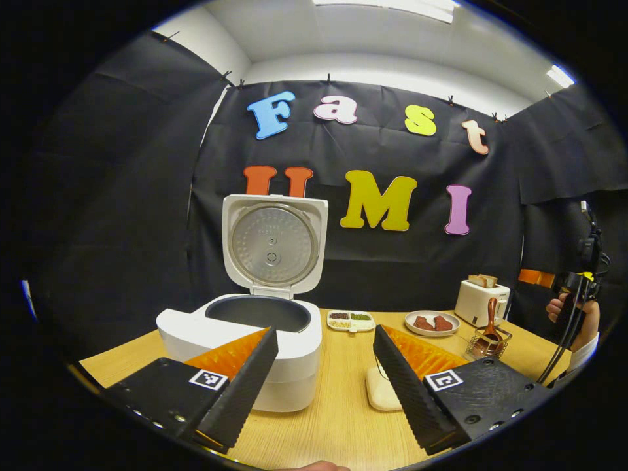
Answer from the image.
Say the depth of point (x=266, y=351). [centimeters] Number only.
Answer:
11.5
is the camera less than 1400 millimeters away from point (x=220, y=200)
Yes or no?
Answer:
yes
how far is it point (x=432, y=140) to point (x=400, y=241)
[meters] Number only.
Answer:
0.598
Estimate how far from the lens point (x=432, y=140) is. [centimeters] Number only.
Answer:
80.6
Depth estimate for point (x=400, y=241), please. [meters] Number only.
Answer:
0.873
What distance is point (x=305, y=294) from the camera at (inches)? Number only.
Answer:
34.9
